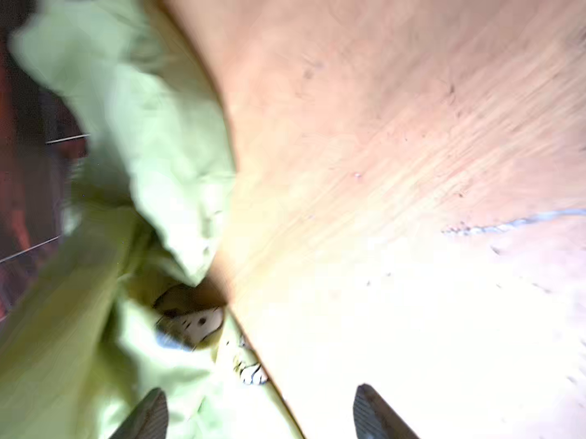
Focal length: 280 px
How much lateral travel brings the tool tip in line with the fabric seen at [77, 43]?
=> About 15.3 centimetres left, I think.
How far forward is the fabric seen at [77, 43], measured from the fingertips along where the gripper points?
=> 22.8 centimetres.
To point my fingers straight at the fabric seen at [77, 43], up or down in my image?
=> Direction: up.
